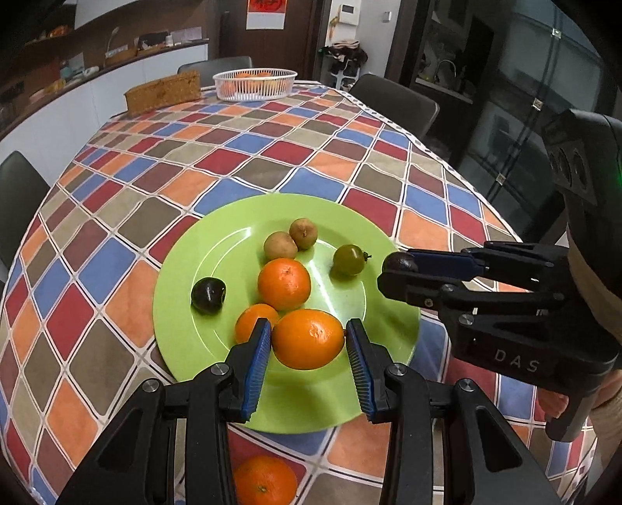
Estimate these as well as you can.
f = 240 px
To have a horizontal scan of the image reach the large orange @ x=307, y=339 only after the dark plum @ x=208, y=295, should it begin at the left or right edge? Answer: left
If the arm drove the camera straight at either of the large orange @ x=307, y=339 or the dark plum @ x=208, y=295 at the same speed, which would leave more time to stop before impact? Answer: the dark plum
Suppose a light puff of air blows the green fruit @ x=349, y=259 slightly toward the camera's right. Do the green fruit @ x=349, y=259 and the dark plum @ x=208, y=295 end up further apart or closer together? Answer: further apart
